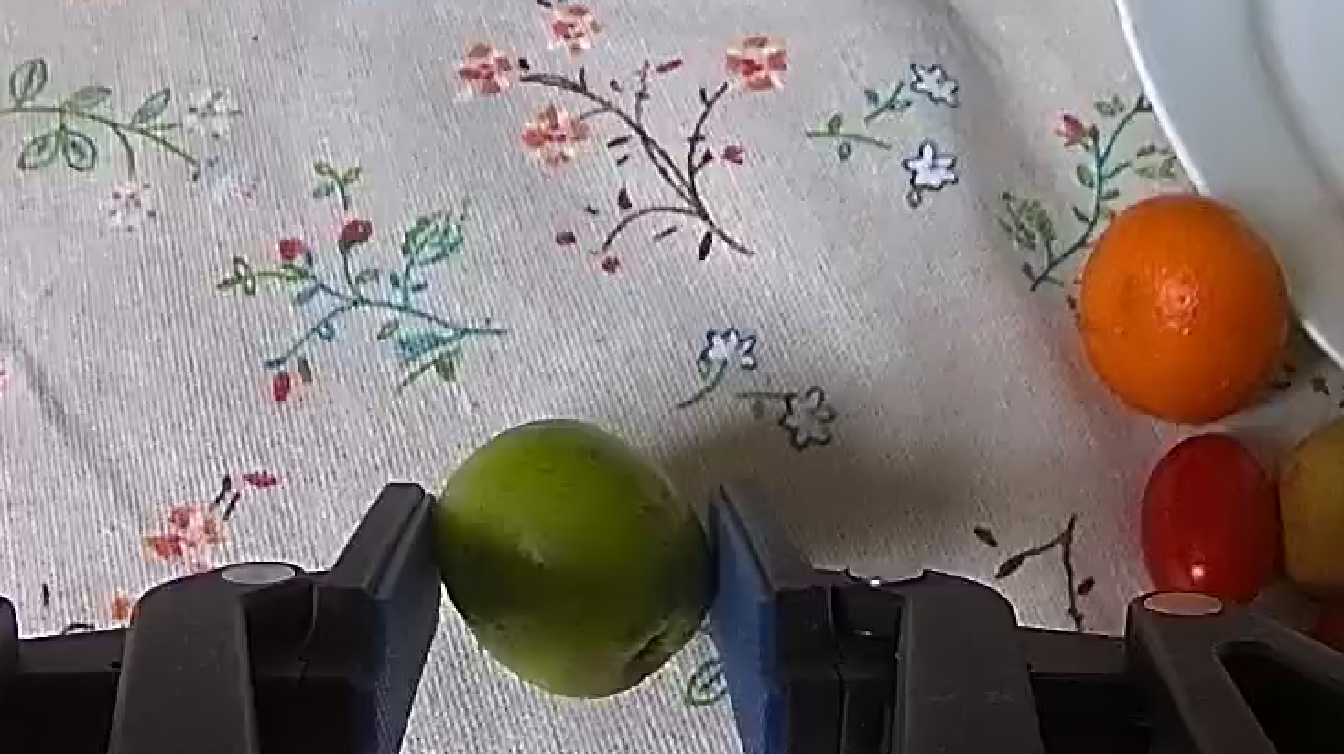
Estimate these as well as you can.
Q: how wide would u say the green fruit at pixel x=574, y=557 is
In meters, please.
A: Approx. 0.032 meters
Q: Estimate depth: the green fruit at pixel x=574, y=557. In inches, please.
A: Approx. 5.4 inches
